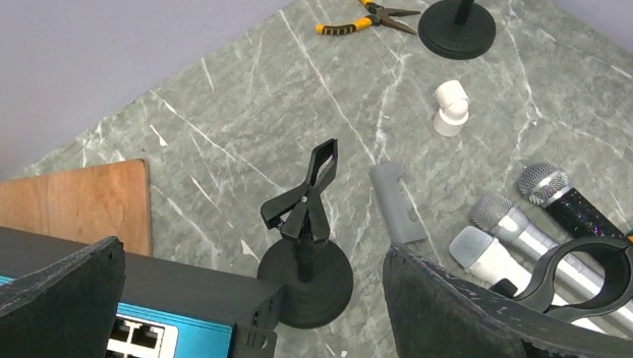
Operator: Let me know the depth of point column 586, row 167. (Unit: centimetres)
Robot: 58.9 centimetres.
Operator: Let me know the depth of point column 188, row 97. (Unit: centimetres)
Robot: 62.3 centimetres.
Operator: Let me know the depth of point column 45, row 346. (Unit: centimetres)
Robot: 8.9 centimetres.
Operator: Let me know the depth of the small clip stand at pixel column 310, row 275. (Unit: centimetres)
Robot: 47.8 centimetres.
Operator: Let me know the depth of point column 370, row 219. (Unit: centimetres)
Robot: 54.6 centimetres.
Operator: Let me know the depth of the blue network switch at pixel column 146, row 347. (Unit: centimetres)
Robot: 19.4 centimetres.
